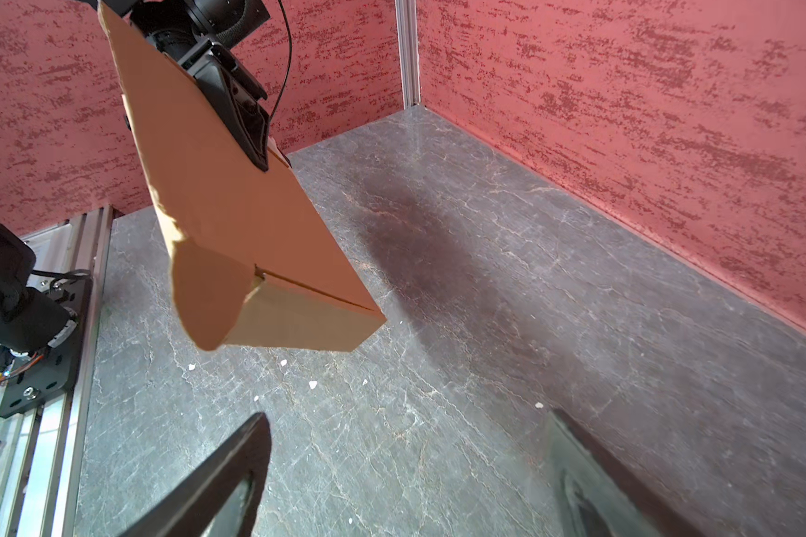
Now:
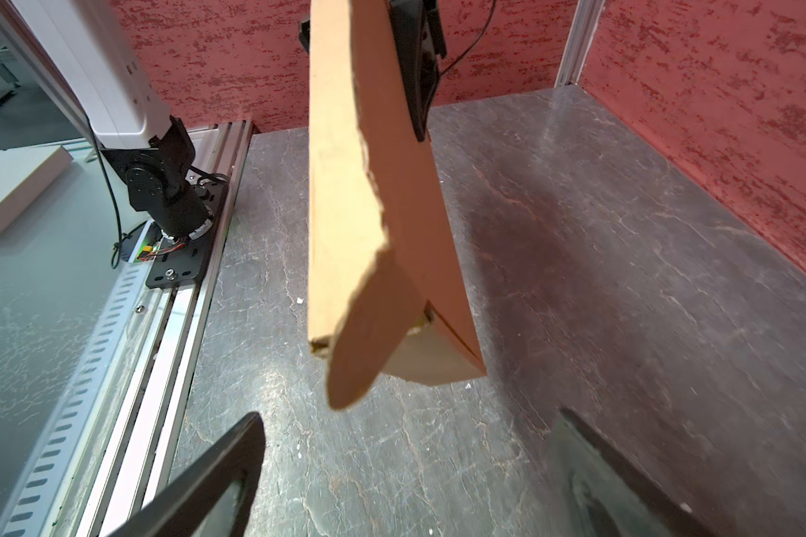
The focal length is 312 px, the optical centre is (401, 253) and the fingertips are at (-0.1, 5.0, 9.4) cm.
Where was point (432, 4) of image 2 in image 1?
[231, 65]
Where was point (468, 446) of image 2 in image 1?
[372, 432]
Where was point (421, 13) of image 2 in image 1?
[223, 73]
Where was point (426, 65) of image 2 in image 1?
[250, 110]
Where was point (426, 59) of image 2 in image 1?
[248, 106]
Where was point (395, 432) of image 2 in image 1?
[306, 449]
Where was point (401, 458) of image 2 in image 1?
[314, 469]
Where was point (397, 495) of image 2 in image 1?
[316, 504]
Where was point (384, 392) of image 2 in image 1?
[290, 418]
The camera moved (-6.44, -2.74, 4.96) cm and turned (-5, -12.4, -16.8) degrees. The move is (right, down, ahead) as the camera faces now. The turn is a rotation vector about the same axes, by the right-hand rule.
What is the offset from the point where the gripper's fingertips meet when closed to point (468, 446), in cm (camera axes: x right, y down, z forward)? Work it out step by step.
Match in image 1: (372, 432)
Lens distortion: small
With the camera's turn undone = (372, 432) rotated by (5, 12.4, 16.8) degrees = (395, 390)
Shift in x = 395 - 468 = -73 px
Pixels from centre = 395 - 401 = -6 px
Depth = (focal length * move right - pixels from centre * move ahead) / shift = (312 * (-6.44) - (-6) * 4.96) / (-73) = (-2009.28 - (-29.76)) / (-73) = -1979.52 / (-73) = 27.1 cm
Right of the camera ≈ 5.8 cm
Down from the camera ≈ 15.7 cm
Offset = (right, down, depth) - fingertips = (5.8, 15.7, 27.1) - (-0.1, 5.0, 9.4) = (5.9, 10.7, 17.7) cm
Is that point where the fingertips would close? no
